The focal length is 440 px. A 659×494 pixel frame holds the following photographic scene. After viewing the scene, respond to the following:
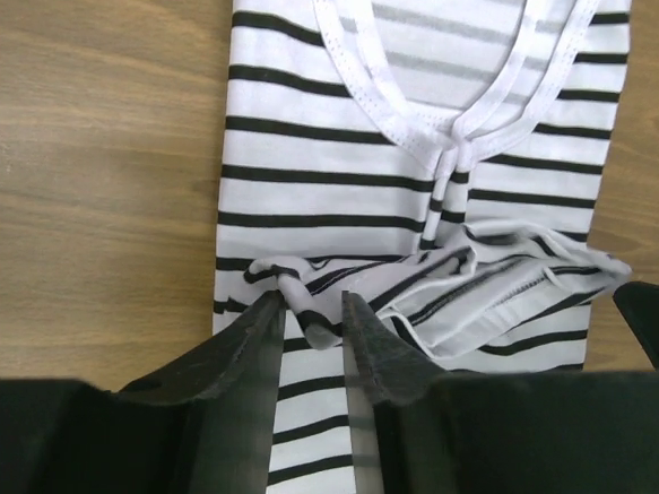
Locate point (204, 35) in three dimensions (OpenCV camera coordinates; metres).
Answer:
(-0.049, -0.082, 0.172)

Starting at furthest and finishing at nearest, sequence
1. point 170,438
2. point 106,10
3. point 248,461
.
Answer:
point 106,10, point 248,461, point 170,438

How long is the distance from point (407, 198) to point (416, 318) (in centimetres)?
5.4

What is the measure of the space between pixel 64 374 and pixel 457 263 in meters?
0.171

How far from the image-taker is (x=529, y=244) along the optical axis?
0.705 ft

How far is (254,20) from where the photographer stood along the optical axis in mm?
168

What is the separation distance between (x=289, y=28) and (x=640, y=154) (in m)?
0.214

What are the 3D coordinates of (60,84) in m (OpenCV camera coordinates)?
(-0.098, -0.059, 0.160)

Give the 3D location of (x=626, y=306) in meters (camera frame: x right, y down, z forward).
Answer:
(0.131, 0.026, 0.193)

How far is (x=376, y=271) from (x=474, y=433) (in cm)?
15.7

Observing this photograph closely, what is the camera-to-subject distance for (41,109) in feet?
0.522

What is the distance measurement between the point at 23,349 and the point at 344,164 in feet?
0.488

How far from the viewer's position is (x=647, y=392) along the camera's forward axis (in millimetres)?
33

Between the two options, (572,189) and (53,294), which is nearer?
(53,294)

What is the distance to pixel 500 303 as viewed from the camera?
0.670 ft

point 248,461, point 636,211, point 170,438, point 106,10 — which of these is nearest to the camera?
point 170,438

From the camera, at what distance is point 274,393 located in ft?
0.408

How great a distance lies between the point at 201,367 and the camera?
82mm

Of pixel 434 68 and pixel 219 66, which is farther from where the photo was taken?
pixel 434 68

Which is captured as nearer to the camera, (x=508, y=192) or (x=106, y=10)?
(x=106, y=10)

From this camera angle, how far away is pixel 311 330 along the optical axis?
155mm

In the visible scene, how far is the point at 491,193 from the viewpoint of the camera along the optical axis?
22.0 centimetres

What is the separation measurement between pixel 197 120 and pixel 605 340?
0.267 metres
